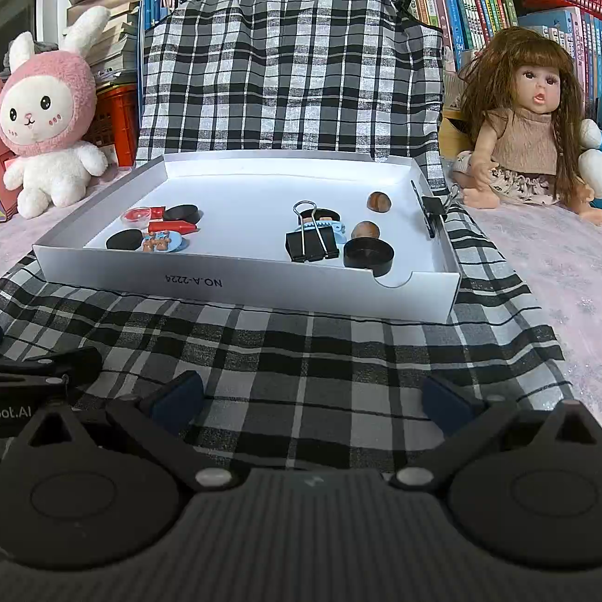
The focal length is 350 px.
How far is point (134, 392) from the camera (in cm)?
14.5
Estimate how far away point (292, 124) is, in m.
0.377
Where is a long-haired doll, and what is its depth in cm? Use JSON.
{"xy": [521, 103], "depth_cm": 30.0}
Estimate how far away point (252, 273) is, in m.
0.186
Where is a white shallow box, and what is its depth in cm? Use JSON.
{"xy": [235, 260], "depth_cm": 18.2}
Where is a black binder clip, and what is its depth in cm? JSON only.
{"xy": [313, 243], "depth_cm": 23.5}
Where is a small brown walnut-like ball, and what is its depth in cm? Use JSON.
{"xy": [379, 203], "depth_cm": 29.4}
